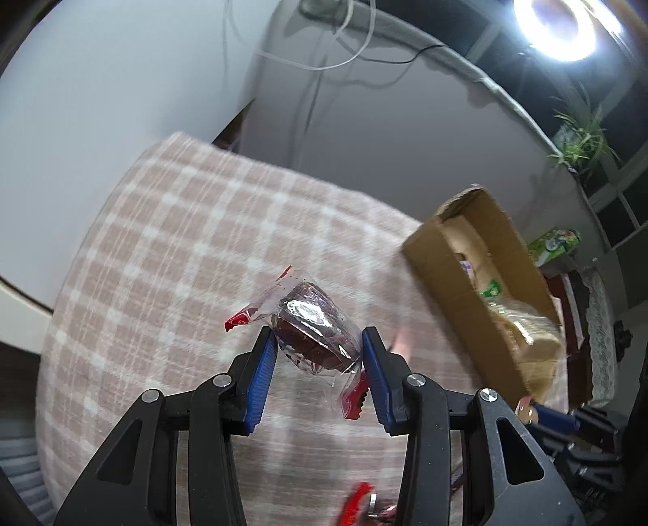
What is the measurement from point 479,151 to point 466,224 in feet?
1.28

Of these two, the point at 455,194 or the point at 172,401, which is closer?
the point at 172,401

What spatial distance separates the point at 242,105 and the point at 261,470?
0.64 m

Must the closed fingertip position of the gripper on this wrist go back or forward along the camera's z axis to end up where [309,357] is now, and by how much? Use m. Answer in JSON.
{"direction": "back", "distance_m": 0.021}

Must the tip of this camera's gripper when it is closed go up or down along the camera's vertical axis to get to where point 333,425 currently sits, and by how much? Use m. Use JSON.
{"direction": "down", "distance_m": 0.084}

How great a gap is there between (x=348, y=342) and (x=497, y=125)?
2.224ft

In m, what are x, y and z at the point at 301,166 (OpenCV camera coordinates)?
(-0.056, -0.311, 0.707)

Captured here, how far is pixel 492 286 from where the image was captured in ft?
0.93

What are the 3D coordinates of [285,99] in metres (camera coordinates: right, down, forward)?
(-0.086, -0.429, 0.521)

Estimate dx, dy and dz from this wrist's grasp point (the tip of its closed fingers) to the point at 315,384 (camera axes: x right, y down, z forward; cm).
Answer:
(-0.3, 5.2, 4.3)

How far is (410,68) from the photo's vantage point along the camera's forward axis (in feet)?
1.28

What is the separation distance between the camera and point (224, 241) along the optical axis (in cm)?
19.8

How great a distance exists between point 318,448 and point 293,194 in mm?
228

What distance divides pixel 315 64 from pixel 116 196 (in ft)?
1.66

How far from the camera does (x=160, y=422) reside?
0.170 feet

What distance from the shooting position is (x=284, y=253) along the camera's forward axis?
21.2 cm

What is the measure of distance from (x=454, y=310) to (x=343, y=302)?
4.65 inches

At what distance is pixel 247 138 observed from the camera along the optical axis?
640 millimetres

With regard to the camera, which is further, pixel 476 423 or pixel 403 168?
pixel 403 168

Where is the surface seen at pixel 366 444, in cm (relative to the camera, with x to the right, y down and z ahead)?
(3.8, 14.1, 16.2)

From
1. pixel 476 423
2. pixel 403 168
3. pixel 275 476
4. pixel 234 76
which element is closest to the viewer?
pixel 476 423

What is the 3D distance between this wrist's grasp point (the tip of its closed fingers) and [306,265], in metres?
0.09

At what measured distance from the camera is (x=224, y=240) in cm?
19.8

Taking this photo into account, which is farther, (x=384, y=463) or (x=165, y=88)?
(x=165, y=88)

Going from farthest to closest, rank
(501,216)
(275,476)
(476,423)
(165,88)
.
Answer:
(501,216) > (165,88) > (275,476) > (476,423)

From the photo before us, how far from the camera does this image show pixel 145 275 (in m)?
0.16

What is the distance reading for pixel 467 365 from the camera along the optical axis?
0.743ft
